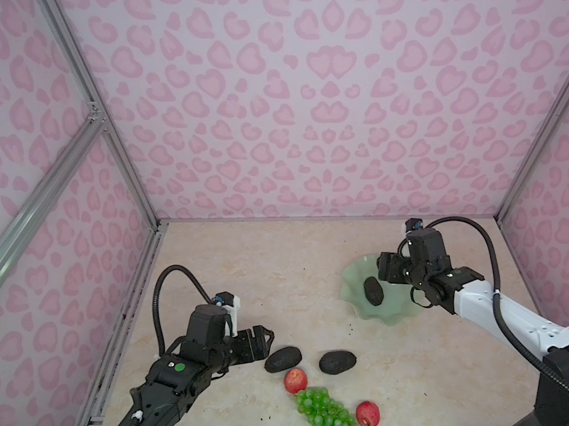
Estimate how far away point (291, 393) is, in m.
0.841
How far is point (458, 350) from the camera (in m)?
0.932
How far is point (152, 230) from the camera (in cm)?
127.0
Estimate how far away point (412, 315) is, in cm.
95.7
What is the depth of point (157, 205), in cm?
122.0
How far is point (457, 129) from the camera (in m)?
1.020
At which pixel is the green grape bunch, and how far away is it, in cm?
(326, 415), 79.4 cm
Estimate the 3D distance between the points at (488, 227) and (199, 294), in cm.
99.8
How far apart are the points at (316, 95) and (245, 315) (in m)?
0.620
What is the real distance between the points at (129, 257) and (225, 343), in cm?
62.1
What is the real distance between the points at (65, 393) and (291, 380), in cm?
52.4
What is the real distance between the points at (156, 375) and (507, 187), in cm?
114.4
